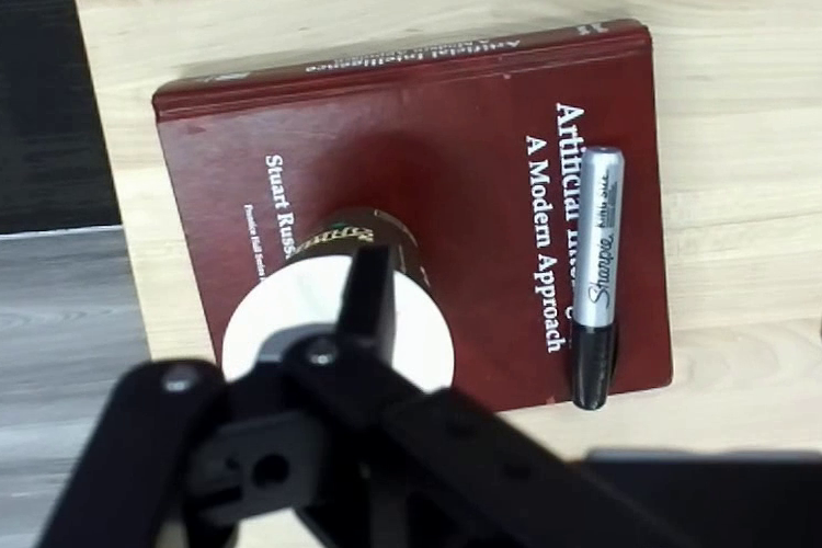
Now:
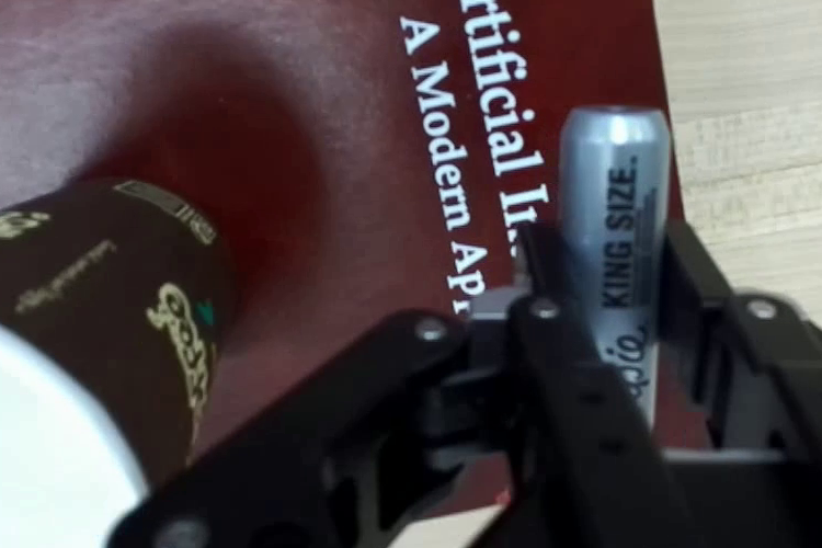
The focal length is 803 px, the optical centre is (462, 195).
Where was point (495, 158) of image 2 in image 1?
[567, 211]
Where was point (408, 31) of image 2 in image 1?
[530, 143]
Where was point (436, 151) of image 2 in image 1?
[536, 205]
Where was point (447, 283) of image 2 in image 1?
[533, 276]
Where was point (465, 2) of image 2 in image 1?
[561, 131]
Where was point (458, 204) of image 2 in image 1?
[544, 234]
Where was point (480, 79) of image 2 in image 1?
[564, 170]
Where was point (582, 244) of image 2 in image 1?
moved
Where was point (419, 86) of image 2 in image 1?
[531, 171]
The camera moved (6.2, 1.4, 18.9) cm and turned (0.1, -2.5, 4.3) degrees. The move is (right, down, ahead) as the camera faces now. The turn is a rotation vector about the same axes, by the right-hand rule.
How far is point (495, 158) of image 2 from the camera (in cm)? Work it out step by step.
In image 1: (567, 211)
Lens distortion: small
Corrected for the turn = (567, 211) rotated by (-0.1, 2.5, -4.3) degrees = (604, 203)
Shift in x = 604 − 495 = 109 px
Pixels from centre = 604 − 462 = 142 px
Depth = (focal length × move right − pixels from centre × move ahead) ÷ shift = (803 × 6.2 − 142 × 18.9) ÷ 109 = (4978.6 − 2683.8) ÷ 109 = 2294.8 ÷ 109 = 21.1 cm
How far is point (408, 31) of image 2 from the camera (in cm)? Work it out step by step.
In image 1: (530, 143)
Lens distortion: small
Corrected for the turn = (530, 143) rotated by (-0.1, 2.5, -4.3) degrees = (561, 138)
Shift in x = 561 − 408 = 153 px
Pixels from centre = 561 − 462 = 99 px
Depth = (focal length × move right − pixels from centre × move ahead) ÷ shift = (803 × 6.2 − 99 × 18.9) ÷ 153 = (4978.6 − 1871.1) ÷ 153 = 3107.5 ÷ 153 = 20.3 cm
